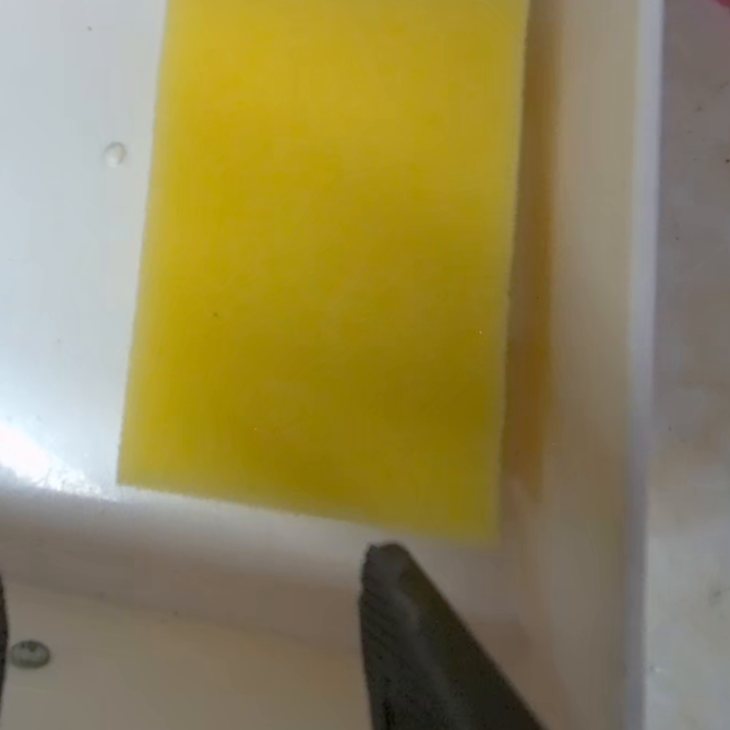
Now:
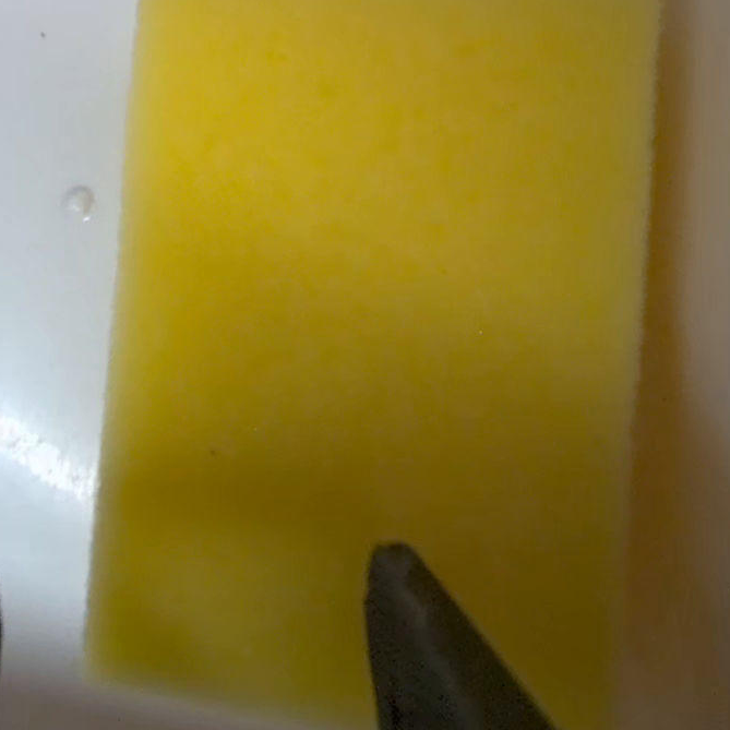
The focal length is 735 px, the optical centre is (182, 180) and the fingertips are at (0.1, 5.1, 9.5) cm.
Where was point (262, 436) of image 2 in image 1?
[251, 305]
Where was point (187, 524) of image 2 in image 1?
[197, 369]
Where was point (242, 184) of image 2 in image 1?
[241, 128]
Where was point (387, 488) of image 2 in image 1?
[340, 340]
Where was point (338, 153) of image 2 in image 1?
[309, 105]
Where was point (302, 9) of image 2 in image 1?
[284, 3]
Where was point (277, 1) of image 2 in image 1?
out of view
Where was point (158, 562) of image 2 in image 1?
[175, 396]
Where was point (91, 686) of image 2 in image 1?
[120, 496]
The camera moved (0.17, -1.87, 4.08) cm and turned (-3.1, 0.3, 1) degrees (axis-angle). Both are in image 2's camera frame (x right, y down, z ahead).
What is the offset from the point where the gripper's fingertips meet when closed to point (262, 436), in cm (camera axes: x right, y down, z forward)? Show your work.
Match in image 1: (251, 305)
Lens distortion: small
Corrected for the turn = (251, 305) rotated by (3.1, -0.3, -1) degrees = (248, 263)
Disparity in y = 263 - 436 = -173 px
Pixels from centre = 263 - 180 = 83 px
Depth = (focal length × move down - pixels from centre × move ahead) / disparity = (735 × (-1.87) - 83 × 4.08) / (-173) = (-1374.45 - 338.64) / (-173) = -1713.09 / (-173) = 9.9 cm
Right of the camera ≈ 1.1 cm
Down from the camera ≈ 3.2 cm
Offset = (right, down, depth) - fingertips = (1.1, 3.2, 9.9) - (0.1, 5.1, 9.5) = (1.0, -1.9, 0.4) cm
Between the fingers? maybe
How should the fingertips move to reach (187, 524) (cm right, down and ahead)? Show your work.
Match in image 1: (197, 369)
Lens distortion: small
Corrected for the turn = (197, 369) rotated by (3.1, -0.3, -1) degrees = (196, 327)
Disparity in y = 327 - 524 = -197 px
Pixels from centre = 327 - 180 = 147 px
Depth = (focal length × move down - pixels from centre × move ahead) / disparity = (735 × (-1.87) - 147 × 4.08) / (-197) = (-1374.45 - 599.76) / (-197) = -1974.21 / (-197) = 10.0 cm
Right of the camera ≈ 0.1 cm
Down from the camera ≈ 4.4 cm
Offset = (right, down, depth) - fingertips = (0.1, 4.4, 10.0) - (0.1, 5.1, 9.5) = (0.0, -0.7, 0.5) cm
Between the fingers? maybe
